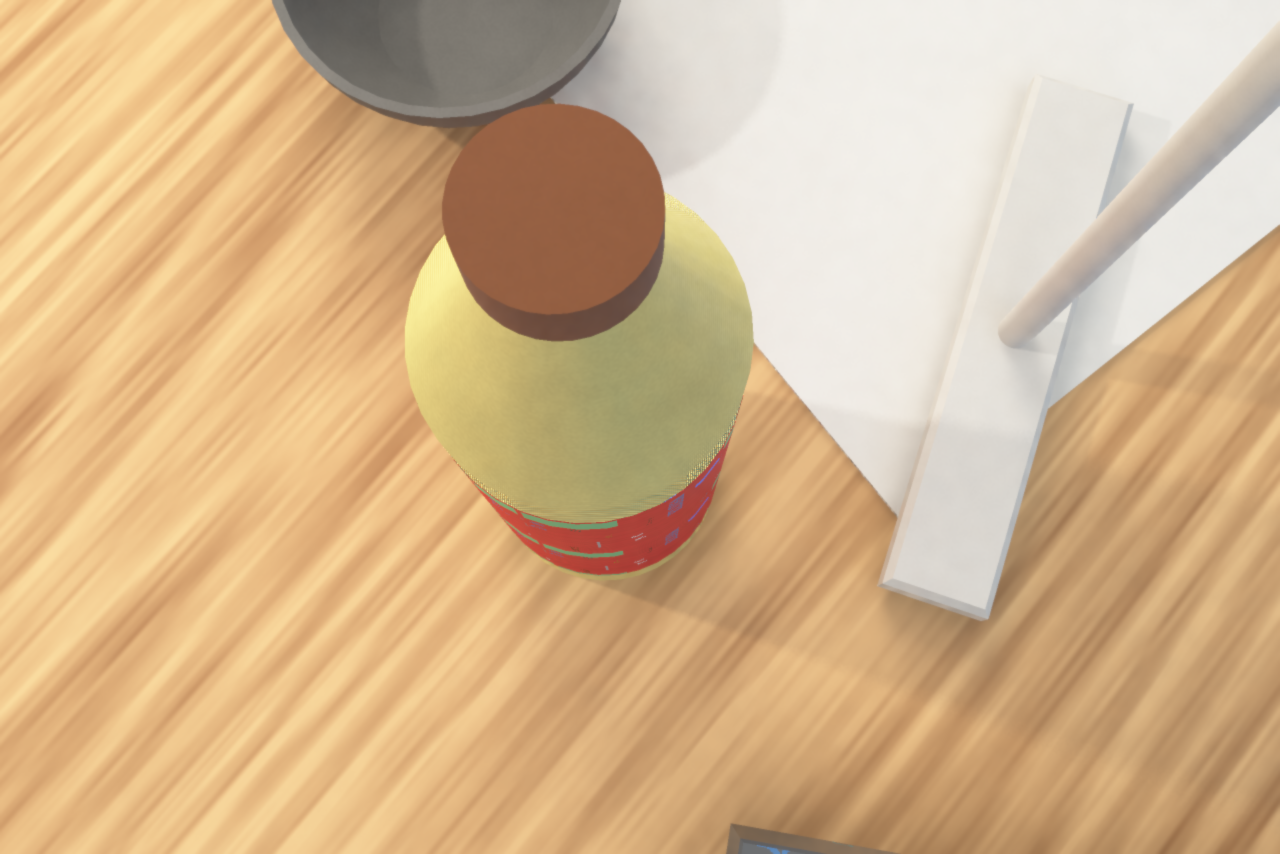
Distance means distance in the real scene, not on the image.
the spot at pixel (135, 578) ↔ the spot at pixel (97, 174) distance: 4.9 inches.
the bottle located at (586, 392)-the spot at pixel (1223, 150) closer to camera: The bottle located at (586, 392).
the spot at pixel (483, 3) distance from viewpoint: 15.4 inches.
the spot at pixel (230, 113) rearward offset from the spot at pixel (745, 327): 6.5 inches.
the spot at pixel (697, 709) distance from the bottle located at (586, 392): 7.0 inches.
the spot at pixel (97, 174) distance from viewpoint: 15.2 inches.
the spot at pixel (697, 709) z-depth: 13.8 inches.
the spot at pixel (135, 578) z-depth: 14.2 inches.
